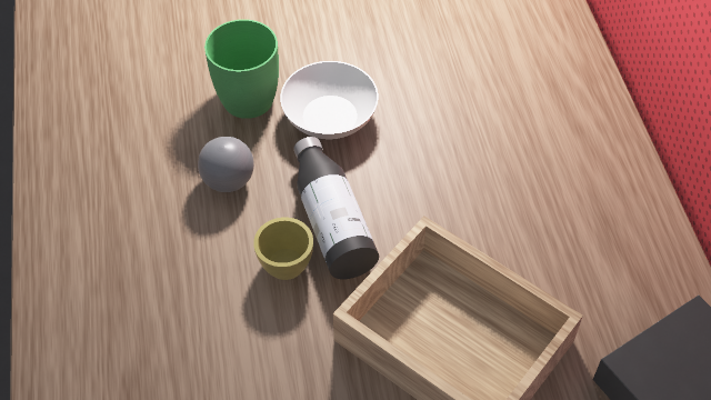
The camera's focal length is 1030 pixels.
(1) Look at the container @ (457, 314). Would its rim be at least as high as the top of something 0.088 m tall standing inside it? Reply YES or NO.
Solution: NO
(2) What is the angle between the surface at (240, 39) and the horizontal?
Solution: roughly 88 deg
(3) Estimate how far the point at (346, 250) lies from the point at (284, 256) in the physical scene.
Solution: roughly 0.083 m
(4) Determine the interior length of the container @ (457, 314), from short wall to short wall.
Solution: roughly 0.167 m
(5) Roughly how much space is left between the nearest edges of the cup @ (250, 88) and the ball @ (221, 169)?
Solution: roughly 0.053 m
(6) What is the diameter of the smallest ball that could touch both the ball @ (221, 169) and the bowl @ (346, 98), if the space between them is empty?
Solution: roughly 0.058 m
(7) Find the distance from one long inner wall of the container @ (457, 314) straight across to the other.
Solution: roughly 0.127 m
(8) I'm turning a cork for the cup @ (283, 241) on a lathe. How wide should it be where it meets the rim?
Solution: roughly 0.051 m
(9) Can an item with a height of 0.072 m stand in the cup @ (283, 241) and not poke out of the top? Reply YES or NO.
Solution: NO
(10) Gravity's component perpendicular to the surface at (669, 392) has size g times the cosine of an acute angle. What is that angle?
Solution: roughly 0 deg
